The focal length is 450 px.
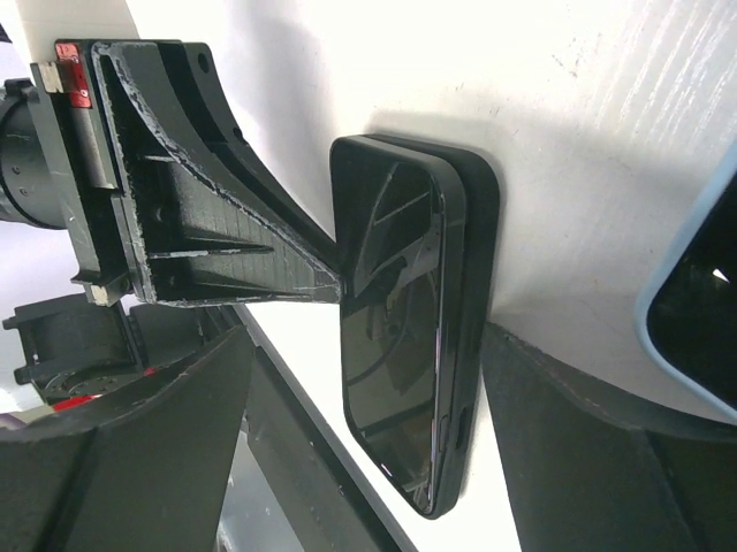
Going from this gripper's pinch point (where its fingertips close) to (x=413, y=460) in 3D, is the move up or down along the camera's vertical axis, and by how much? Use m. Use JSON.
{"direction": "down", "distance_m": 0.054}

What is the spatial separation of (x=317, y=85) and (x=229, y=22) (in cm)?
10.3

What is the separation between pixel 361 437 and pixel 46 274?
25.19 inches

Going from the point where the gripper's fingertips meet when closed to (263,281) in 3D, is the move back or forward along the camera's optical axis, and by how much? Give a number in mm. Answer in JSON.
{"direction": "forward", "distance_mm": 37}

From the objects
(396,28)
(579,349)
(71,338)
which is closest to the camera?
(579,349)

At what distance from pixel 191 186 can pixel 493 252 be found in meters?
0.115

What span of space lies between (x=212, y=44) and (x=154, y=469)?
0.284 m

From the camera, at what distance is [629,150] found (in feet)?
0.336

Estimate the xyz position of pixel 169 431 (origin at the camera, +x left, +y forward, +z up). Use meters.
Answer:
(0.039, 0.088, -0.029)

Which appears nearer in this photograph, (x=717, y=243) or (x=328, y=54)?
(x=717, y=243)

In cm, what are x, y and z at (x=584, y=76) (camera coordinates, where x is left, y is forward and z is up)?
(-5.1, 10.7, 4.9)

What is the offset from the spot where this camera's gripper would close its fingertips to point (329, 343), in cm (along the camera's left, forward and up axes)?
(2.1, 10.2, -1.7)

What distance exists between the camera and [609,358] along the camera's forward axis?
119 millimetres

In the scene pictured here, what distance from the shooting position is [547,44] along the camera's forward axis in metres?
0.112

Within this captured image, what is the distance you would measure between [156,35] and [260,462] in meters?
0.393

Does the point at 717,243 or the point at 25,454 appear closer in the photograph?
the point at 25,454

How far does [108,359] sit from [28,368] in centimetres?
5.3

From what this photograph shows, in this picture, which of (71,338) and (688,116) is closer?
(688,116)

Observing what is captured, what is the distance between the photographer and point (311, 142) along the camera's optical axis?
0.215 meters

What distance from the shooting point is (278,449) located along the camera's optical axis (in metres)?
0.370

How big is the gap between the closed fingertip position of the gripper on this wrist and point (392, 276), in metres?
0.022

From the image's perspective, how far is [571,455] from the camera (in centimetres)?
8.2

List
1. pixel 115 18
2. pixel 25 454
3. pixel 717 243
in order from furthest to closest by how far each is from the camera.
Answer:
1. pixel 115 18
2. pixel 717 243
3. pixel 25 454

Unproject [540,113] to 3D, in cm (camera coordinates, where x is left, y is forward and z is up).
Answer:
(-4.5, 11.8, 4.5)

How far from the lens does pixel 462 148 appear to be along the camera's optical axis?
0.467 feet

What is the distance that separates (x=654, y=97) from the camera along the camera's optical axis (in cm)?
9.6

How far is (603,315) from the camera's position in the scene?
11.7 centimetres
